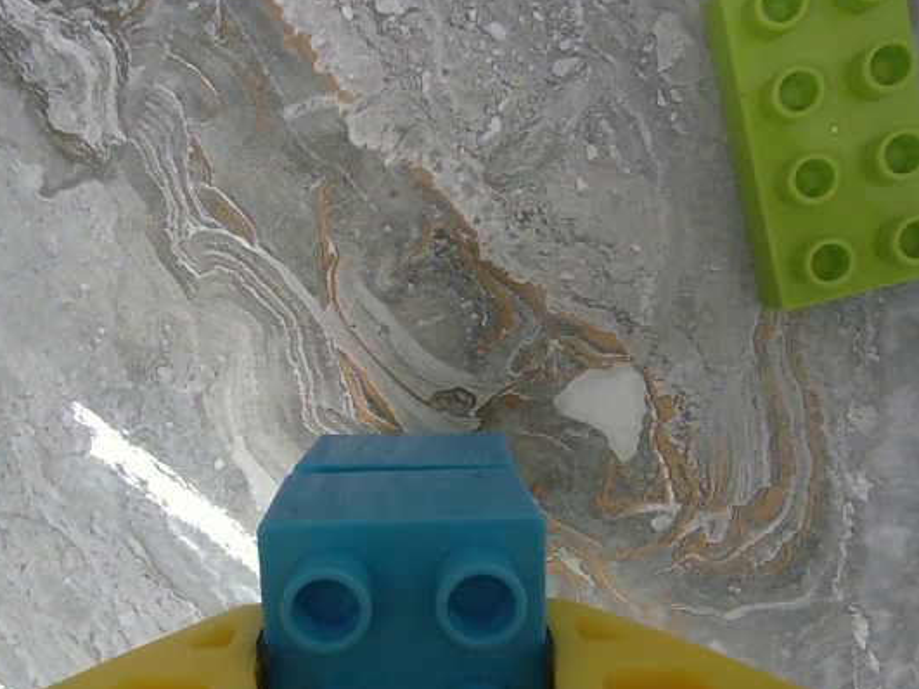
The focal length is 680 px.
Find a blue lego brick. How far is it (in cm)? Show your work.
Position in the image: (404, 575)
Edges: (265, 638), (545, 630)
Size in the image = sqrt((545 - 265)^2 + (638 - 630)^2) = 280 px
Physical size: about 3.1 cm
Distance from the camera = focal length * physical size / size in the image = 680 * 3.1 / 280 = 7.5 cm
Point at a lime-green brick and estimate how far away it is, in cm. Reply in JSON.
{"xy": [816, 52], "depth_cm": 12.6}
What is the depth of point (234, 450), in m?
0.16
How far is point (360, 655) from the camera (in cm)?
7.5
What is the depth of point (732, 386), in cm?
14.5
